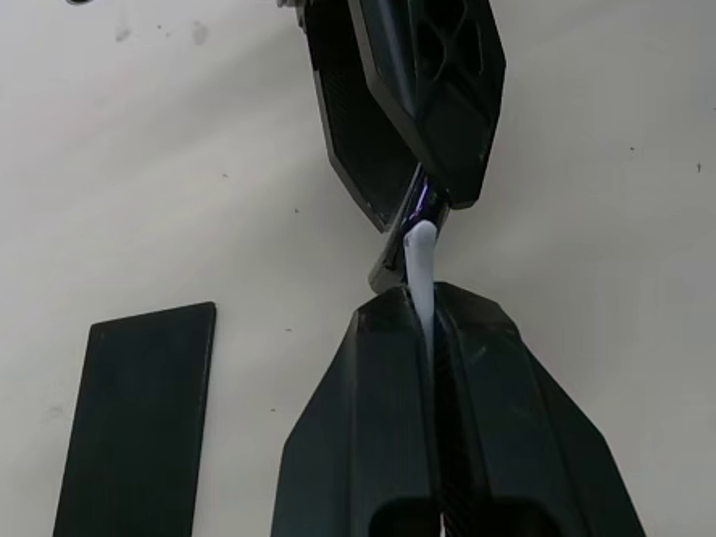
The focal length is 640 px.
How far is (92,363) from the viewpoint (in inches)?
9.93

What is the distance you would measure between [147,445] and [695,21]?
0.771ft

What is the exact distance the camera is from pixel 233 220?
10.14 inches

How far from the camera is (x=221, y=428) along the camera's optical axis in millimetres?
216

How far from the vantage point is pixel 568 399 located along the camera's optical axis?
7.0 centimetres

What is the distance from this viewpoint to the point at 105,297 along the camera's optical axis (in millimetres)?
269

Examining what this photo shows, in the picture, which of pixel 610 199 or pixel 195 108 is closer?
pixel 610 199

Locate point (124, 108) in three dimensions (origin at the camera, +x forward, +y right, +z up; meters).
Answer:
(0.325, -0.119, 0.082)

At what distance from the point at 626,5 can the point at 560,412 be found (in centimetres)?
20.2

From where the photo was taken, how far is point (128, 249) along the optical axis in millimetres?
277

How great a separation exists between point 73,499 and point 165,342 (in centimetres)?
6.1

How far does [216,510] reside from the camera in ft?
0.67

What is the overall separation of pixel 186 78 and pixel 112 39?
0.274ft

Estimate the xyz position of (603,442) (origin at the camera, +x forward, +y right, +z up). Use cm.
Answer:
(6.7, 2.6, -1.8)

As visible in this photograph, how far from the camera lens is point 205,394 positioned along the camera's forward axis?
22.3 cm

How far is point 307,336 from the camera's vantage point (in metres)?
0.22

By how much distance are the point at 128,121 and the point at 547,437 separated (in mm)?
301

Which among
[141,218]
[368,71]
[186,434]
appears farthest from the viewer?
[141,218]

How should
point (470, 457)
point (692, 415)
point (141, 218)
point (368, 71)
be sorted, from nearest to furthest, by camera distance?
point (470, 457) < point (368, 71) < point (692, 415) < point (141, 218)

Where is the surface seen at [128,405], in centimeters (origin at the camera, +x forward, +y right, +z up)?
(23.4, -8.3, -5.0)

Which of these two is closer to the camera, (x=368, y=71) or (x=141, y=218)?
(x=368, y=71)

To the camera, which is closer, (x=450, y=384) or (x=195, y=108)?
(x=450, y=384)

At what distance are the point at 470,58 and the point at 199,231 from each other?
0.17 m
